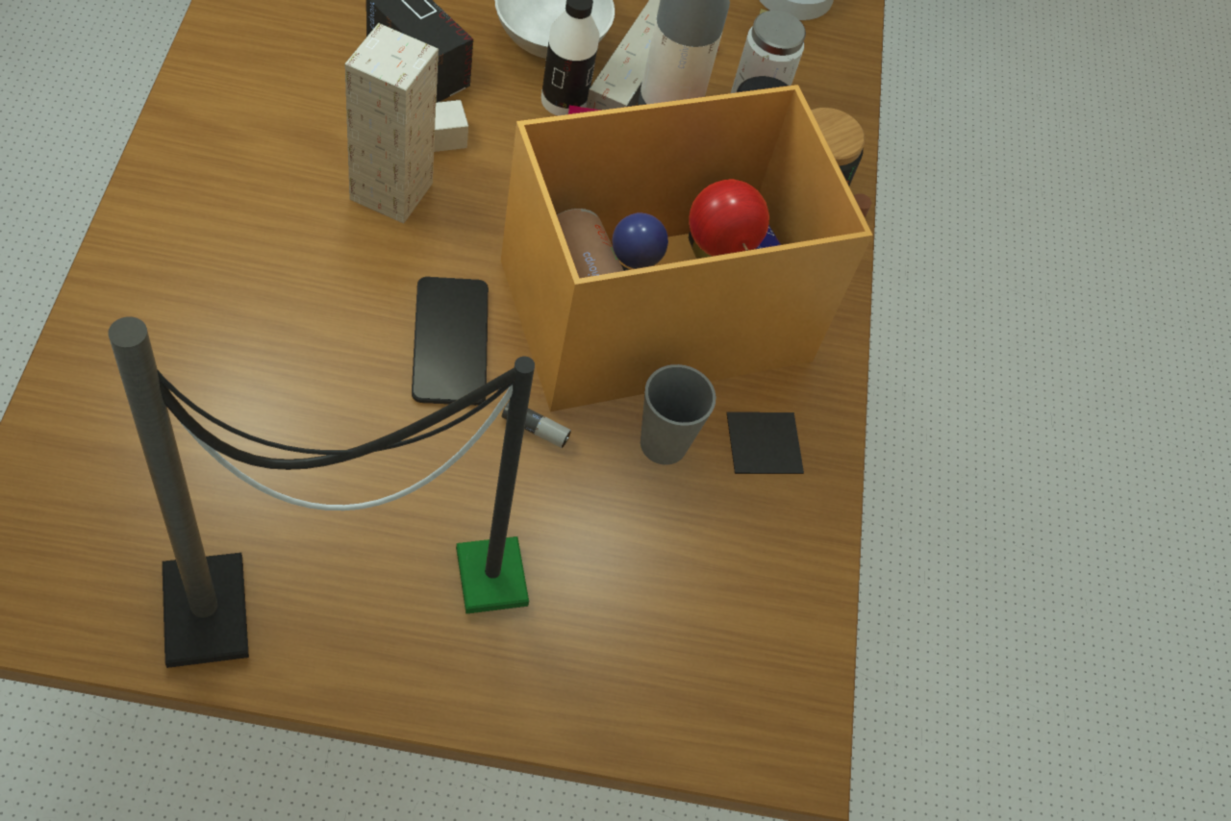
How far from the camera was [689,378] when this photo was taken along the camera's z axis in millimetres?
1358

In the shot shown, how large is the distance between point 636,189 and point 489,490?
1.196 ft

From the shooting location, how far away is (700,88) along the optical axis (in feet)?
5.18

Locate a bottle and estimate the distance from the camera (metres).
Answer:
(570, 58), 1.553 metres

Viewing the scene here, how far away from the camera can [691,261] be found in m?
1.26

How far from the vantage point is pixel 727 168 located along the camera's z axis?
1479mm

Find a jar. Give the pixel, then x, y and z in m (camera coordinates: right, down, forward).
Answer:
(771, 48), at (0.180, -0.417, 1.573)

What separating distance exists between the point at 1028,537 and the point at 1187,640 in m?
0.29

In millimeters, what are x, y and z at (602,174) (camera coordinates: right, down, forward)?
(-14, -246, 1422)

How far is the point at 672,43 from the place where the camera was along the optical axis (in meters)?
1.51

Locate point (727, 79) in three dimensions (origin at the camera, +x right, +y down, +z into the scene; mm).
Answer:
(140, -414, 1706)

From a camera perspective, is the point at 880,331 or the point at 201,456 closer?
the point at 201,456

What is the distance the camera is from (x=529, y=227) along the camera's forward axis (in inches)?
53.22

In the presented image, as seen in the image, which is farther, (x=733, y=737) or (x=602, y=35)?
(x=602, y=35)

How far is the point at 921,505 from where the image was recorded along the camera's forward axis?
7.377ft

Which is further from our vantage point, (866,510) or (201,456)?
(866,510)

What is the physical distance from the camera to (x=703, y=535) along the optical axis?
1.36 meters

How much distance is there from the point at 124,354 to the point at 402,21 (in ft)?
2.67

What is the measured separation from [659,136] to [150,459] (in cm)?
64.3
